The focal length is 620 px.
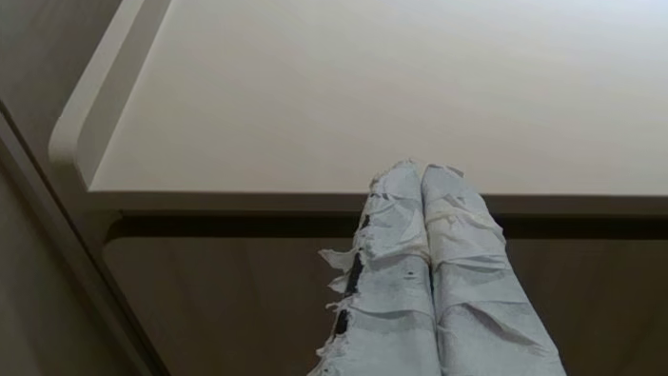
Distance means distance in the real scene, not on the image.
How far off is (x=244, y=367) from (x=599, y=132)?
1.058ft

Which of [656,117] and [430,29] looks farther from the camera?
[430,29]

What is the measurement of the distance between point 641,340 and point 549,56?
0.22 meters

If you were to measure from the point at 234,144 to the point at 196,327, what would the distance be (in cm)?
15.4

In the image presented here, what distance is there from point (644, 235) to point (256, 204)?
24.1 centimetres

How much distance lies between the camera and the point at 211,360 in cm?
49.7

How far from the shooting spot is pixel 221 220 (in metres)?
0.40

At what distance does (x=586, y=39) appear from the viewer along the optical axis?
45.5 cm

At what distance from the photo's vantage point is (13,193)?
439 mm

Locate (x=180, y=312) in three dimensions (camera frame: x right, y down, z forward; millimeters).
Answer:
(-113, 93, 460)

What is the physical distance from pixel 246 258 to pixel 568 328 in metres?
0.24

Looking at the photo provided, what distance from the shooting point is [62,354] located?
0.49 metres

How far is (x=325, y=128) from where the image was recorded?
1.337 feet

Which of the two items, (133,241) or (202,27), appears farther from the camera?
(202,27)

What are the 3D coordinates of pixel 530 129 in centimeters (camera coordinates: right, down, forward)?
(12.7, -3.7, 39.6)

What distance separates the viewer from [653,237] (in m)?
0.37

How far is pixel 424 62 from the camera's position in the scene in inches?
17.61

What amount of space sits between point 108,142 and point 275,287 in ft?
0.47

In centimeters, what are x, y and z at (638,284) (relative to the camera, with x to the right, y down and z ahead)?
(20.5, 6.4, 40.0)

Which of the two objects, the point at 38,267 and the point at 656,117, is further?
the point at 38,267

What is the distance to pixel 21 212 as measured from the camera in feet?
1.47
